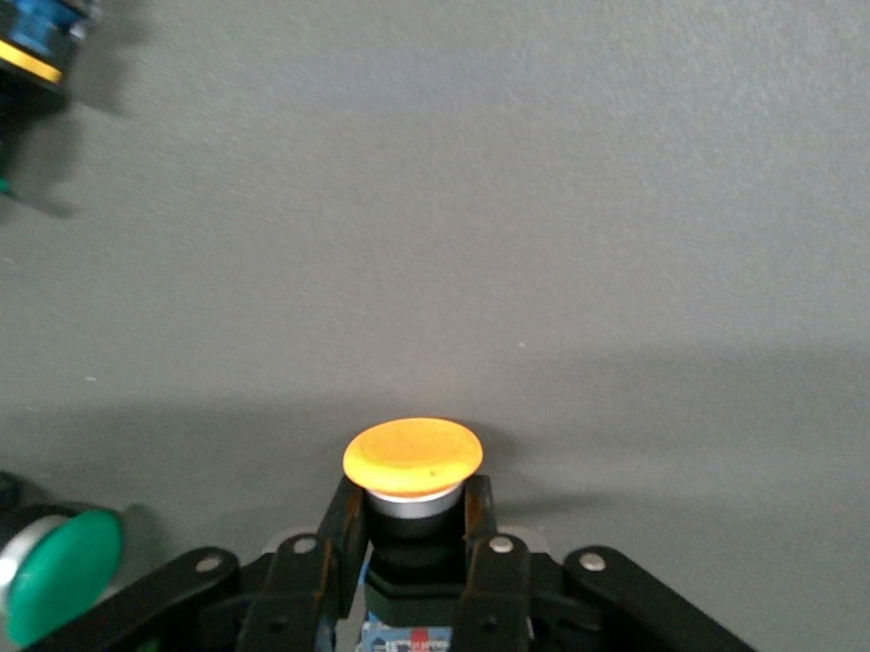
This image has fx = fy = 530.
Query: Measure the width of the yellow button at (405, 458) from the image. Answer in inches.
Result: It measures about 1.5 in.
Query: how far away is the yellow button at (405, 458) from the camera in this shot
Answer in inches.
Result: The depth is 5.8 in.
